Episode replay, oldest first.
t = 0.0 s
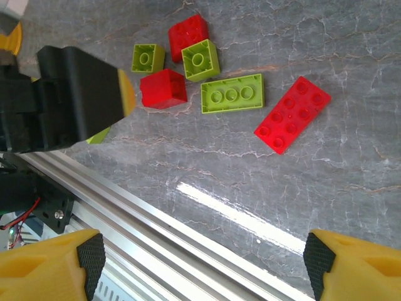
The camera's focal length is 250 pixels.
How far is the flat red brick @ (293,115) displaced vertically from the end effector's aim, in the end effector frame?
0.2 inches up in the tool frame.
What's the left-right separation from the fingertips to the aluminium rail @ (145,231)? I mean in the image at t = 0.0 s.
2.9 inches to the left.
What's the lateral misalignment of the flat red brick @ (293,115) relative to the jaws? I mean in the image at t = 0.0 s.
Approximately 3.0 inches to the right.
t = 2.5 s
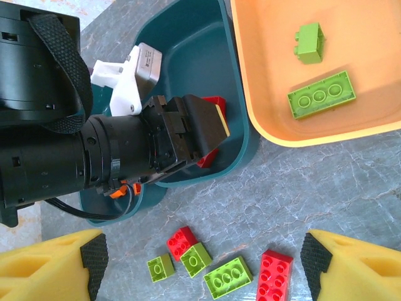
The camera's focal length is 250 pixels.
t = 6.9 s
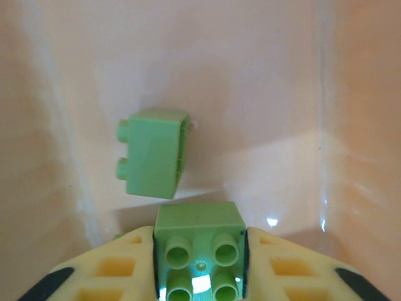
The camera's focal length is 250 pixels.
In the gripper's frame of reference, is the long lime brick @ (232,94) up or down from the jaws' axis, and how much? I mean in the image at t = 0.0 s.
0.5 inches up.
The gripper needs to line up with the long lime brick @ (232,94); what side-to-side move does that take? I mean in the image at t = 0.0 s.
I'd say 1.2 inches to the right.
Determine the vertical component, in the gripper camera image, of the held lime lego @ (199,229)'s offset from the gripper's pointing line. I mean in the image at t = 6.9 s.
Just 0.5 inches up.
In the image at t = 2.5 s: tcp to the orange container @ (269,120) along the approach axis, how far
The orange container @ (269,120): 7.6 inches.
